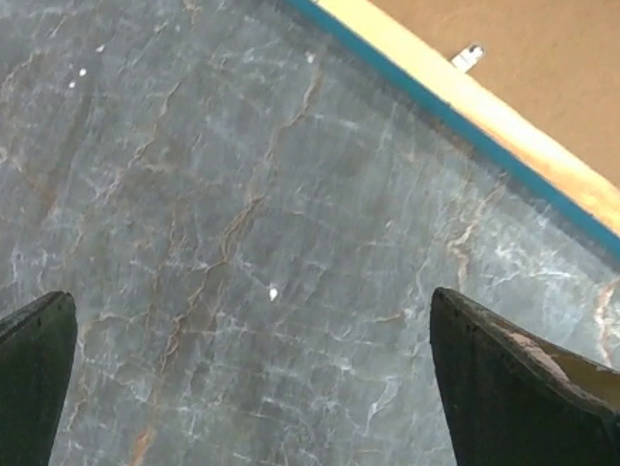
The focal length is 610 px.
Q: Range to the spot at (271, 108) (cm)? Format: JSON
A: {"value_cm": 27}
Q: camera to the spot at (80, 287) distance pls
Use cm. Format: JSON
A: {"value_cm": 26}
Q: What's the distance between the spot at (298, 290) and the spot at (80, 287) (cm)? Format: JSON
A: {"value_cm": 10}
